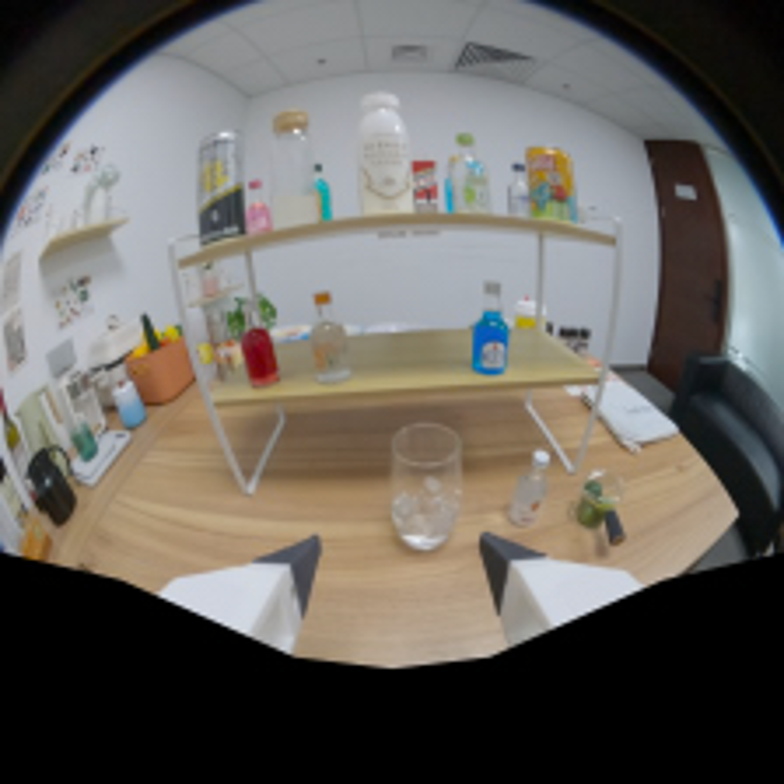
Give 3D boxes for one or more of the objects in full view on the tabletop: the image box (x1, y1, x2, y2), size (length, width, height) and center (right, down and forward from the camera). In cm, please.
1. clear drinking glass: [392, 424, 462, 550], [6.6, 6.3, 13.5], [3.4, 10.7, 29.5] cm

